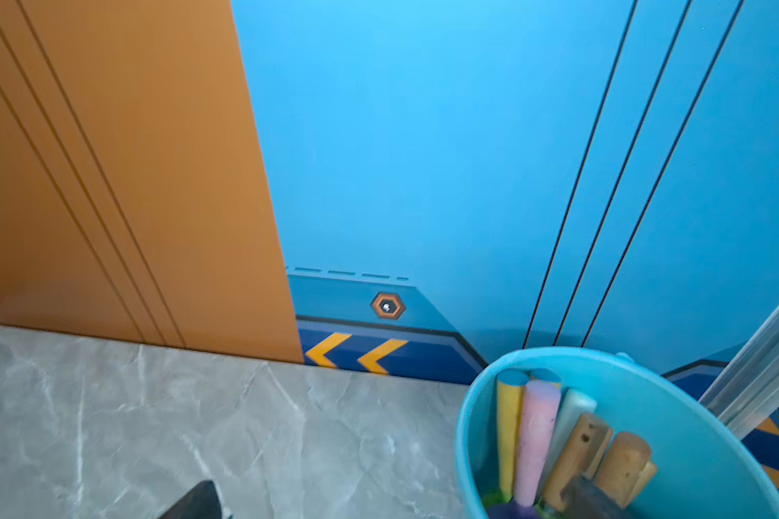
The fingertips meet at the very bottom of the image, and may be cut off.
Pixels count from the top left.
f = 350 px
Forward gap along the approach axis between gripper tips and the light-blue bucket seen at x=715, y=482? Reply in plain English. Estimated 115 millimeters.
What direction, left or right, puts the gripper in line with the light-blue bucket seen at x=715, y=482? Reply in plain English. right
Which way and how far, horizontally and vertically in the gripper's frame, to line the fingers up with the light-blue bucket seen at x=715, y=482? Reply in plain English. Shift 237 millimeters right and 141 millimeters down.
